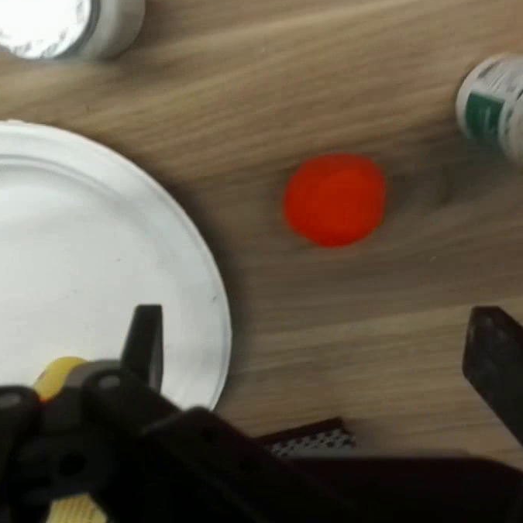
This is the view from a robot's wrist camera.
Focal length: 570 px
### How wide should I open the fingers to get around the orange plushie, in cm? Format: JSON
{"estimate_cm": 4.4}

### Say which is more distant from the camera: the white plate or the green label. Format: JSON
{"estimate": "white plate"}

